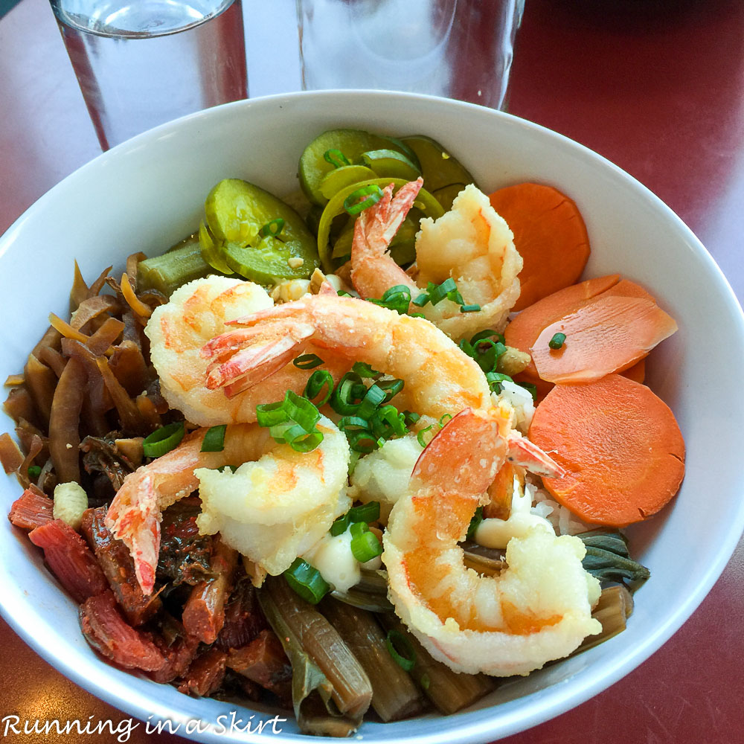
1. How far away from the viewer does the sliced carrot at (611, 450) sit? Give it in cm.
27.8
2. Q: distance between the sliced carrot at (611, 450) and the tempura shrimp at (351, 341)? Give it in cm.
7.5
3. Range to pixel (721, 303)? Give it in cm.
26.9
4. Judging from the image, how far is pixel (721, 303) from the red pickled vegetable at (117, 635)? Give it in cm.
16.7
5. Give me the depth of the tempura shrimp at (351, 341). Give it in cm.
25.7
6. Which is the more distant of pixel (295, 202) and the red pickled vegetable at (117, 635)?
pixel (295, 202)
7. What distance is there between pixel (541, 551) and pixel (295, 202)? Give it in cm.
14.7
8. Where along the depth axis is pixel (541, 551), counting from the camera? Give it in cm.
23.1
